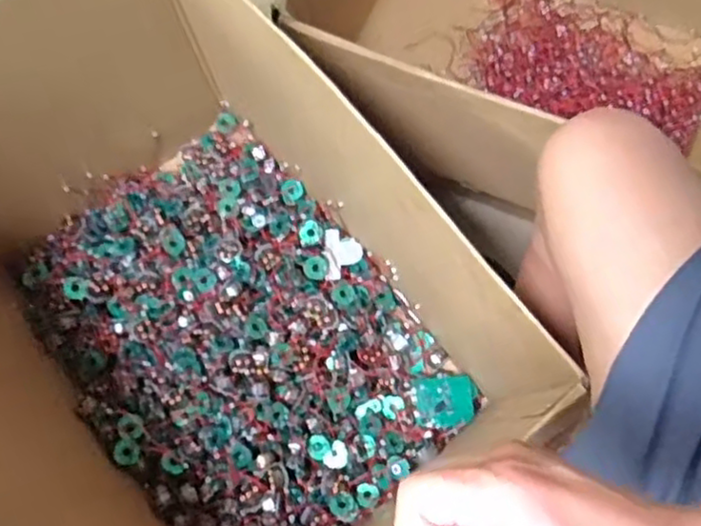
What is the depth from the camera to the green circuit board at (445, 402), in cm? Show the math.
Edge pixels: (413, 402), (478, 402)
Real size across the line of sight ≈ 9.4 cm
Apparent size = 478 - 413 = 65 px
Focal length ≈ 680 px
Depth = focal length × real size / apparent size = 680 × 9.4 / 65 = 98.3 cm
